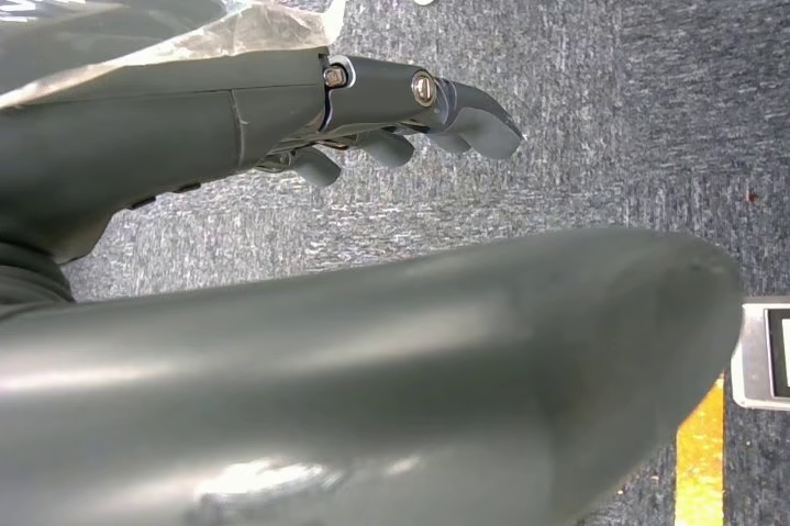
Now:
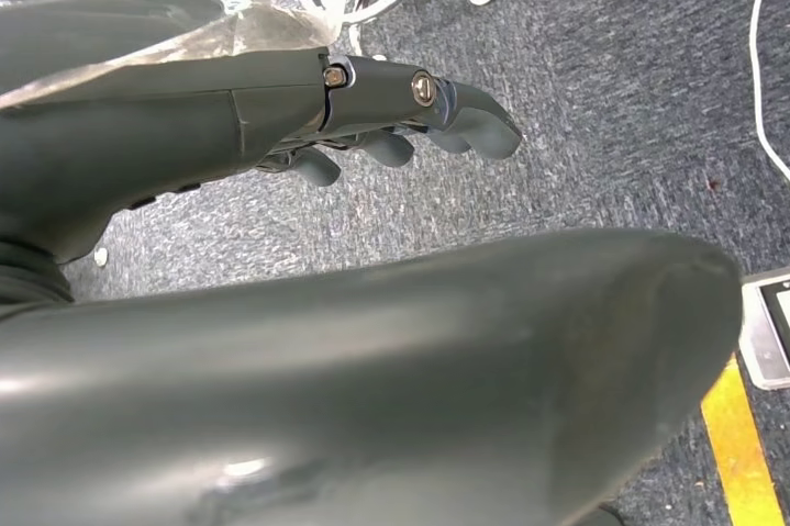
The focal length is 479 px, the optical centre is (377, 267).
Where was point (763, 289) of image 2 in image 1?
[770, 312]
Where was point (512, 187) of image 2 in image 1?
[544, 153]
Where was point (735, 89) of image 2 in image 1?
out of view
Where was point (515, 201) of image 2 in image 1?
[544, 169]
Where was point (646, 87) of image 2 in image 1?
[713, 76]
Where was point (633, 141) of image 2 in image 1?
[683, 132]
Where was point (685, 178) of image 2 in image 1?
[725, 184]
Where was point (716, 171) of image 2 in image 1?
[760, 184]
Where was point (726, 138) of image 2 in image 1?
[781, 151]
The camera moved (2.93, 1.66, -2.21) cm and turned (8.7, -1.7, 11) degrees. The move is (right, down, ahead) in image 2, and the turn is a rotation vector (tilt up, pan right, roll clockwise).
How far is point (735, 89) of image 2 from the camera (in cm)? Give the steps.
In image 1: out of view, so can't triangulate
Depth by eye ≈ 54.7 cm
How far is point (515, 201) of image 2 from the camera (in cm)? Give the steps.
In image 1: (544, 169)
Lens distortion: small
Corrected for the turn = (544, 169) rotated by (-8.7, 1.7, -11) degrees = (541, 211)
Parallax in x = 541 - 515 = 26 px
Pixels from centre = 541 - 377 = 164 px
Depth = (focal length · move right - pixels from centre · move ahead) / parallax = (479 · 2.93 - 164 · (-2.21)) / 26 = (1403.47 - (-362.44)) / 26 = 1765.91 / 26 = 67.9 cm
